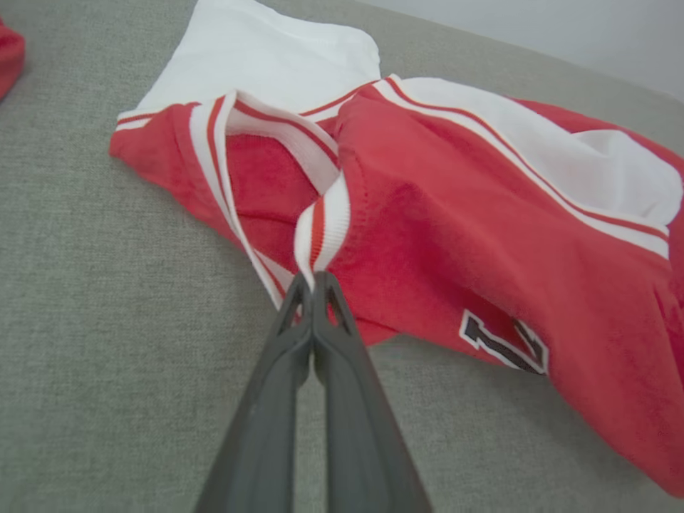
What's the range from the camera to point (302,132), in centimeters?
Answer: 14.1 centimeters
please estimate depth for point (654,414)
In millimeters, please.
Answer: 133 millimeters
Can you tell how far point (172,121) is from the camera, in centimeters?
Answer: 11.8 centimeters
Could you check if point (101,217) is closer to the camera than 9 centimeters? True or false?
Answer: false
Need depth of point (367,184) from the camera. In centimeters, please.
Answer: 11.3 centimeters
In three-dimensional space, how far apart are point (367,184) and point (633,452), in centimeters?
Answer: 14.0 centimeters
